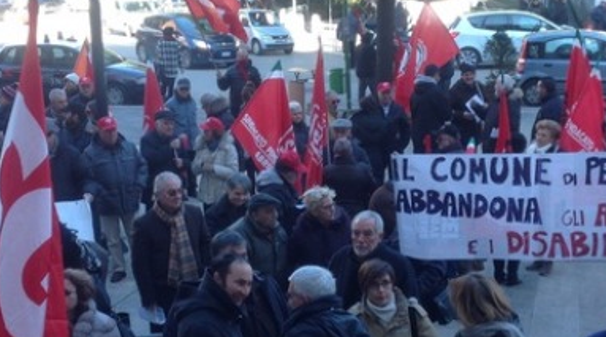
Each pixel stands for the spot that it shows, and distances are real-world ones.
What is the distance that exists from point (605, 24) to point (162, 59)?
1733 centimetres

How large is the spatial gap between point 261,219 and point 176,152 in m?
4.50

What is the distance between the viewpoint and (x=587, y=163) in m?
7.70

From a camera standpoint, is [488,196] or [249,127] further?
[249,127]

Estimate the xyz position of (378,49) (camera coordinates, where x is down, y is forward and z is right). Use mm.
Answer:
(-2241, 21802, 1435)

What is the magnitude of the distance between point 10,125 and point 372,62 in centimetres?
1883

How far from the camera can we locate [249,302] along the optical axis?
19.4 ft

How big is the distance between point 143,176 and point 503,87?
4017 millimetres

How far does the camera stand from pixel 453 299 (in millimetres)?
5117

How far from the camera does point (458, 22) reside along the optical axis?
30.8 metres

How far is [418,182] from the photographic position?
779 cm

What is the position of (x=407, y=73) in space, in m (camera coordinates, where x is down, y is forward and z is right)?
(-1.21, 14.76, 1.34)

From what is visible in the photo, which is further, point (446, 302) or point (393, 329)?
point (446, 302)

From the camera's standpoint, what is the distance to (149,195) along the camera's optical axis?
11.6m

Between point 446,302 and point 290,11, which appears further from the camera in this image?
point 290,11

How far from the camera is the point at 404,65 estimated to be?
1547cm

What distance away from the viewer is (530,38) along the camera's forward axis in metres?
24.0

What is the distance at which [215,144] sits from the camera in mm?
10265

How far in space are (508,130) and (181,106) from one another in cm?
376

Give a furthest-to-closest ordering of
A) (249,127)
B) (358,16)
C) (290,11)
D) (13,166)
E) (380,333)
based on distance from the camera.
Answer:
(290,11) → (358,16) → (249,127) → (380,333) → (13,166)

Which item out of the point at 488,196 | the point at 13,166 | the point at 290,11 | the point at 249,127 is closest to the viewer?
the point at 13,166

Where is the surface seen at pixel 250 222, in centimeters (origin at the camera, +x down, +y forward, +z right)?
(34, 733, -33)

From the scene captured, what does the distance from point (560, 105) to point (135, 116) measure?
12.2m
